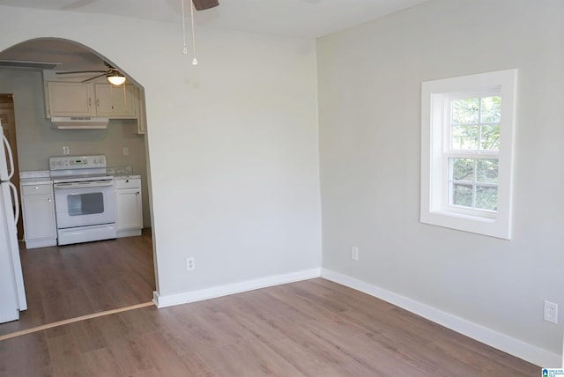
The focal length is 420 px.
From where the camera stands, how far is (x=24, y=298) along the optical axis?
364cm

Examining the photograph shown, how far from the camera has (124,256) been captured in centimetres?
543

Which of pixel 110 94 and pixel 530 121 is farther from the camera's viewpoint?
pixel 110 94

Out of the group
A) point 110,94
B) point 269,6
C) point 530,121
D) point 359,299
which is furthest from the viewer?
point 110,94

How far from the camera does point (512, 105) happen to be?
263 centimetres

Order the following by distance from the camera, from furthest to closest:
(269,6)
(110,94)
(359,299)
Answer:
(110,94)
(359,299)
(269,6)

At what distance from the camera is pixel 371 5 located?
3189 mm

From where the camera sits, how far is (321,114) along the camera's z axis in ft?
14.1

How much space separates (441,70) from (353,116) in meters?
0.98

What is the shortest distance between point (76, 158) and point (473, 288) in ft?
19.2

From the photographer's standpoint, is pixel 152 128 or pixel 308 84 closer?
pixel 152 128

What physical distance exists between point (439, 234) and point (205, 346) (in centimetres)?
192

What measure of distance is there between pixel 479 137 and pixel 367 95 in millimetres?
1094

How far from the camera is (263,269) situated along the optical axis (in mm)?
4199

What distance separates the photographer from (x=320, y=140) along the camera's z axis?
4.34 metres

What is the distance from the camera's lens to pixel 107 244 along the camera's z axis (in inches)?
241

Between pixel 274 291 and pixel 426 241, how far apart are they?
5.04 feet

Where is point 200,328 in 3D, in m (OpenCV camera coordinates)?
(-0.64, 1.10, 3.28)

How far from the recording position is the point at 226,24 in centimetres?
363

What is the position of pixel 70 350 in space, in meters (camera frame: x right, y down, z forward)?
(-1.49, 1.14, 2.97)

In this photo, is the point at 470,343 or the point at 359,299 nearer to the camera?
the point at 470,343

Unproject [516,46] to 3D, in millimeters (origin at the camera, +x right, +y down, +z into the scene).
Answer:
(1451, -879, 2602)

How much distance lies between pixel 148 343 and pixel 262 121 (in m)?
2.19
